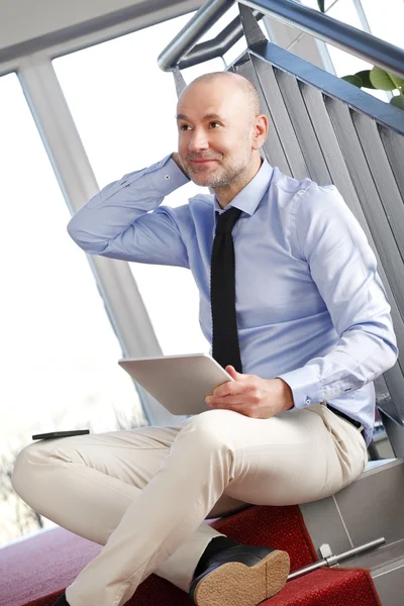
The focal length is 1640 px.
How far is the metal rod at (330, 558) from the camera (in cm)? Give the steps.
Edges: (288, 576), (385, 541)
Actual span ~ 17.6 cm
Span in the image = sqrt((385 - 288)**2 + (576 - 541)**2) = 103 px
Distance from the camera = focal length * actual span / span in the image = 1640 * 17.6 / 103 = 280.2 cm
